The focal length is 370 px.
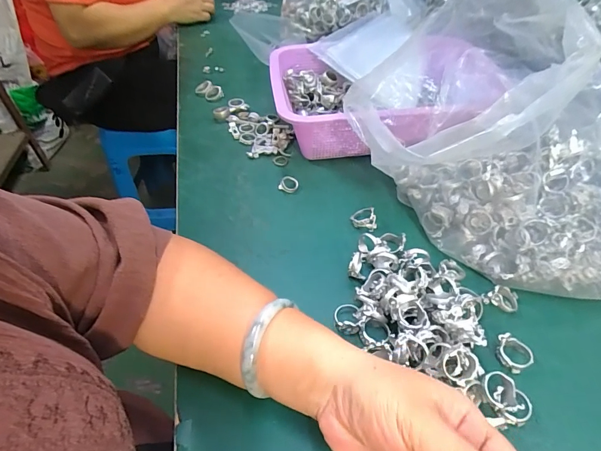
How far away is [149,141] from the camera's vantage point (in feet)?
3.377

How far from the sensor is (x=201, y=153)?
0.507 m

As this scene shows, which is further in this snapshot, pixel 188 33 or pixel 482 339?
pixel 188 33

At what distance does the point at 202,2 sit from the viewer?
0.804 metres

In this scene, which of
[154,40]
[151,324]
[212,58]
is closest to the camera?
[151,324]

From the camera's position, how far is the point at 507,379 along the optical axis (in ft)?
0.896

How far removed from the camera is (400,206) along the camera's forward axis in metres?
0.430

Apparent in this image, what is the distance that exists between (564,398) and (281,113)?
1.216 feet

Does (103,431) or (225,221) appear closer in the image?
(103,431)

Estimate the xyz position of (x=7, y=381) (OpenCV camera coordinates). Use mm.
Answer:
(-137, 73, 173)

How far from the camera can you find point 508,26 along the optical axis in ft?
1.220

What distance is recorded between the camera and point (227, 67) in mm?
687

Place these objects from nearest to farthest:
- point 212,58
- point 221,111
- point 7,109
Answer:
point 221,111
point 212,58
point 7,109

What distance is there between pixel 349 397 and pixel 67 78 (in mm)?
994

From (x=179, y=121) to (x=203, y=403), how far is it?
0.416 m

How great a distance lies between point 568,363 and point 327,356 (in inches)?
8.59

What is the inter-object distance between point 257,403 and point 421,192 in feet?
0.870

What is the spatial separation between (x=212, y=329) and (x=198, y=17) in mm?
799

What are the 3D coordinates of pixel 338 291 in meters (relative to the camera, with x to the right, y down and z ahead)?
(0.036, 0.063, 0.352)

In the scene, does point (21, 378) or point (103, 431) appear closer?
point (21, 378)

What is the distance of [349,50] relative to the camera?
528mm

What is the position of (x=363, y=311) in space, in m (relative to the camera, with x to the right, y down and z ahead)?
(0.054, 0.073, 0.315)

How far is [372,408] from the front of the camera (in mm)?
193
